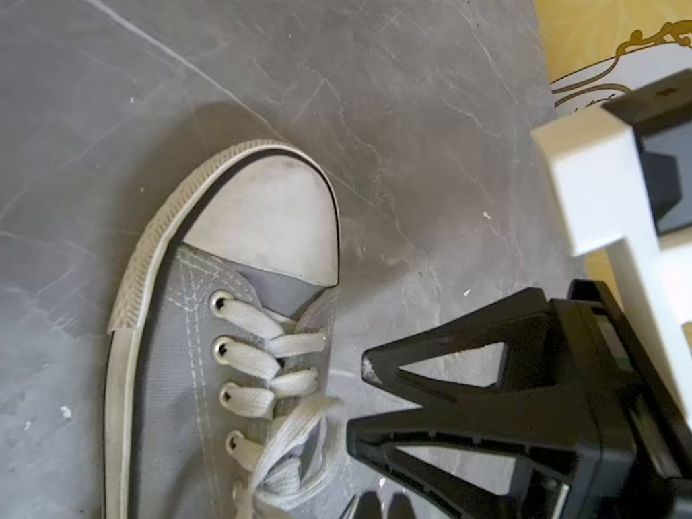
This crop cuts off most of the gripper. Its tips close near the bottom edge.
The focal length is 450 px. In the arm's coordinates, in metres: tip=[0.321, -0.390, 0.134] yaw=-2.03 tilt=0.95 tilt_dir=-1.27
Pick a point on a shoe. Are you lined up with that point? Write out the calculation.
Shoe: at (222, 430)
Spot straight below the gripper: (185, 438)
Error right in the image ≈ 0.012 m
Error up in the image ≈ 0.001 m
Image right, in the arm's axes = (cos(yaw), sin(yaw)) = (cos(-2.03), sin(-2.03)) = (-0.443, -0.896)
Image up, in the arm's axes = (-sin(yaw), cos(yaw)) = (0.896, -0.443)
Move = error right * image right + error up * image up = 0.012 * (-0.443, -0.896) + 0.001 * (0.896, -0.443) = (-0.004, -0.011) m
Goal = tip + move = (0.321, -0.390) + (-0.004, -0.011) = (0.317, -0.401) m
Length of the move = sqrt((-0.004)^2 + (-0.011)^2) = 0.012 m
Lined up (within 0.02 m)? 0.012 < 0.02, so yes
